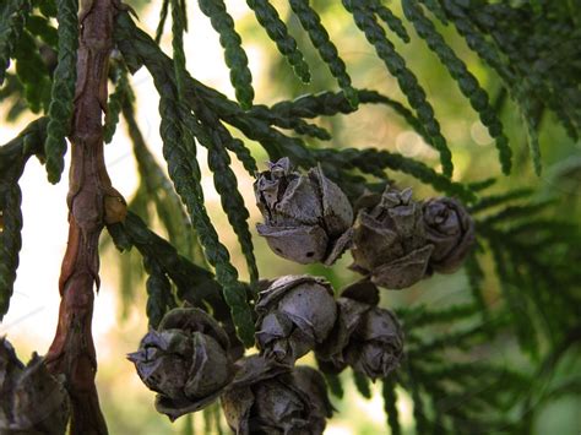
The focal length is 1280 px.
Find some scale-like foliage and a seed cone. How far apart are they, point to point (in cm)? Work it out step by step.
Scale-like foliage: pixel (186, 170), depth ≈ 11.9 cm
Seed cone: pixel (184, 362), depth ≈ 11.0 cm
Difference in the image plane ≈ 1.7 cm
Depth difference = 11.9 - 11.0 = 0.9 cm
Total distance = √(difference in the image plane² + depth difference²) = √(1.7² + 0.9²) = 1.9 cm
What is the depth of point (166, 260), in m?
0.126
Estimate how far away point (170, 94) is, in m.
0.126
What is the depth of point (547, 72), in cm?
14.5
